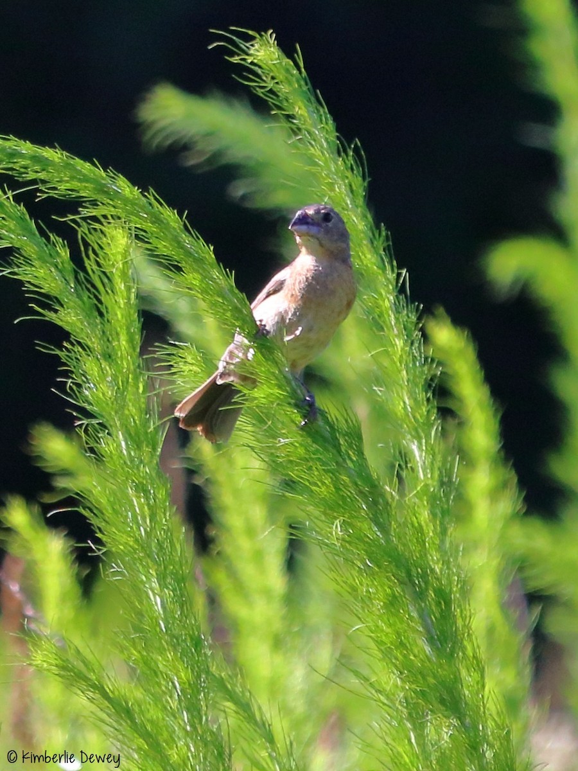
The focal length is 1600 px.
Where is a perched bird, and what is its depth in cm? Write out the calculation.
Pixel: (284, 317)
Opposite edges: (200, 432), (346, 229)
Span in pixels = sqrt((346 - 200)**2 + (432 - 229)**2) = 250 px
Physical span ~ 13.0 cm
Distance from the camera = focal length * physical span / span in pixels = 1600 * 13.0 / 250 = 83.2 cm
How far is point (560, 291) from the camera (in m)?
0.785
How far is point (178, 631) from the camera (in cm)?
55.7
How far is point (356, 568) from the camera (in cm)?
56.0
